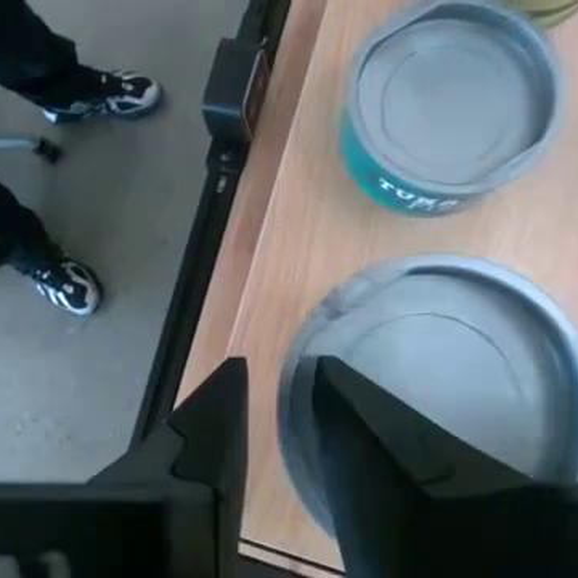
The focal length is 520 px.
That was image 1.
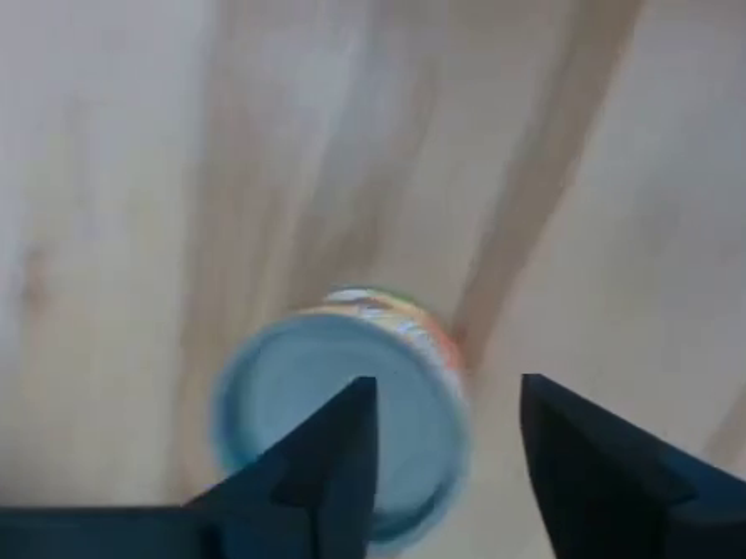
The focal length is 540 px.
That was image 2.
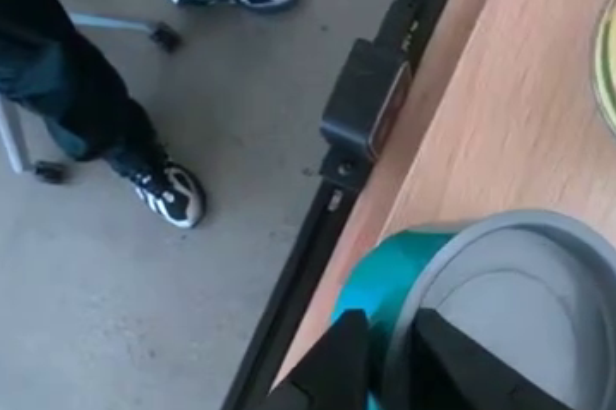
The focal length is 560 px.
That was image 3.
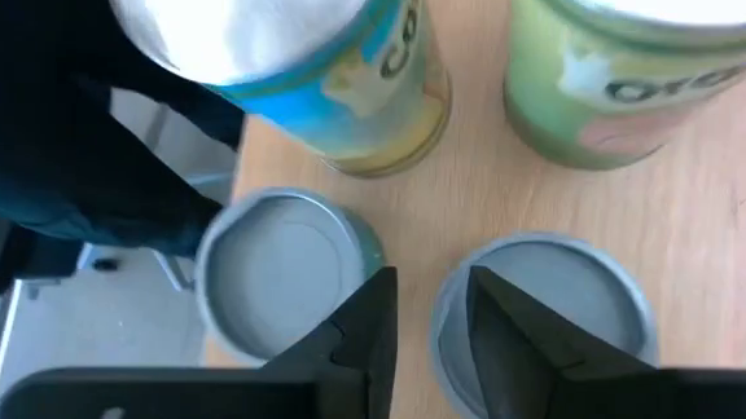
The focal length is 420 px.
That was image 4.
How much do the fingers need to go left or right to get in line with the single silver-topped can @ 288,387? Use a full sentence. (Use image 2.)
With respect to the gripper tips, the lateral displacement of the single silver-topped can @ 288,387 is 45 millimeters to the left.
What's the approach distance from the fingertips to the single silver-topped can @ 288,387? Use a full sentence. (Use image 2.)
Projected onto the approach axis, the distance from the fingertips to the single silver-topped can @ 288,387 comes to 55 millimeters.
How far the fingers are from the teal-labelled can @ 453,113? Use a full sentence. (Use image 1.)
The teal-labelled can @ 453,113 is located 109 millimeters from the end effector's fingertips.
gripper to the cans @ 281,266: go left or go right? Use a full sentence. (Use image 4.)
For alignment with the cans @ 281,266, the direction of travel is left.
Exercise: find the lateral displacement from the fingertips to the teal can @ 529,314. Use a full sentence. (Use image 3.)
Measured sideways from the fingers, the position of the teal can @ 529,314 is 33 millimeters to the right.
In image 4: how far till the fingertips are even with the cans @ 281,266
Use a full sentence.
Only counting the approach direction, the cans @ 281,266 is forward of the fingertip plane by 38 millimeters.
